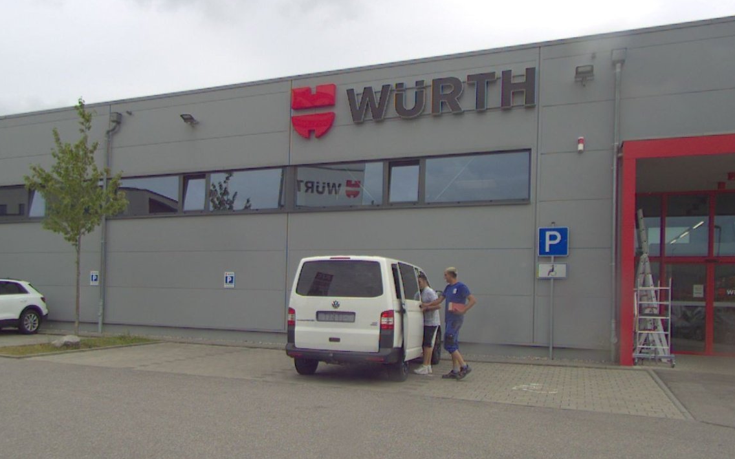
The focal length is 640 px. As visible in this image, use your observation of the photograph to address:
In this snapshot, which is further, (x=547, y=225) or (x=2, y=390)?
(x=547, y=225)

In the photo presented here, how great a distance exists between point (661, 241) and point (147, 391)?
47.7 ft

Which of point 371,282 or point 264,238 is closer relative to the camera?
point 371,282

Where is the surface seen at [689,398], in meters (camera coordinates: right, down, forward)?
(4.28, 2.22, 9.18)

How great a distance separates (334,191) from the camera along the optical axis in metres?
55.8

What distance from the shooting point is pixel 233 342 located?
15.0 metres

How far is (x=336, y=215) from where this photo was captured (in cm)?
1614

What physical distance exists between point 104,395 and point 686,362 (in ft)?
36.1

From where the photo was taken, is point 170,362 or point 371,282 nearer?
point 371,282

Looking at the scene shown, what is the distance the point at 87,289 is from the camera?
719 inches

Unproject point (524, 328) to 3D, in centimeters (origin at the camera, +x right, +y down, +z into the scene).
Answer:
(341, 213, 1464)

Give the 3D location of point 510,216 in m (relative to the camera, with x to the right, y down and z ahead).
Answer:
(3.10, -0.24, 14.91)

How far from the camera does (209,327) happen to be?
17.0 meters

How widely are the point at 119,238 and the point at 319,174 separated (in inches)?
1464

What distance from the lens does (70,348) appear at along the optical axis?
12.7 metres

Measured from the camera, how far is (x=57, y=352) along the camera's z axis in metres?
11.9

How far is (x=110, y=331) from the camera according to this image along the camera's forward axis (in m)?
16.1

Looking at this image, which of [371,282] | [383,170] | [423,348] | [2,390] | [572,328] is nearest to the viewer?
[2,390]

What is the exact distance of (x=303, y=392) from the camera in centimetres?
874

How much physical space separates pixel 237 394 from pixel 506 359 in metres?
6.97

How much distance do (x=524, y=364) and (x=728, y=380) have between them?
10.4ft

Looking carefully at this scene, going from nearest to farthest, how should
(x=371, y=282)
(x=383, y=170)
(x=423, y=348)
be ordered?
(x=371, y=282)
(x=423, y=348)
(x=383, y=170)

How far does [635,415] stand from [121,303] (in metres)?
14.3
